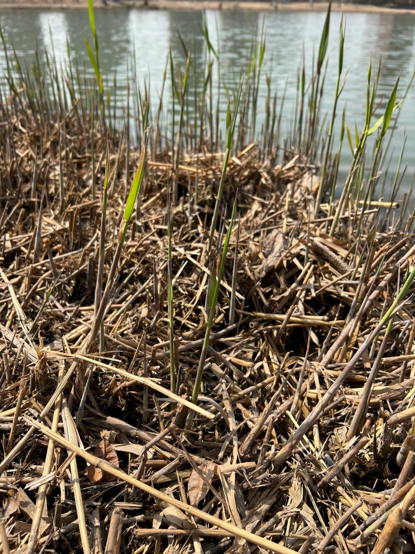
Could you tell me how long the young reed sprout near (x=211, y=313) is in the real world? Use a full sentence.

From one end to the other, the young reed sprout near (x=211, y=313) is roughly 10.0 inches.

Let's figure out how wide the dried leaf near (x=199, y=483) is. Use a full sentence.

The estimated width of the dried leaf near (x=199, y=483) is 1.0 inches.

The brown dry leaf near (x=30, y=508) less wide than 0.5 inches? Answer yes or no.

No

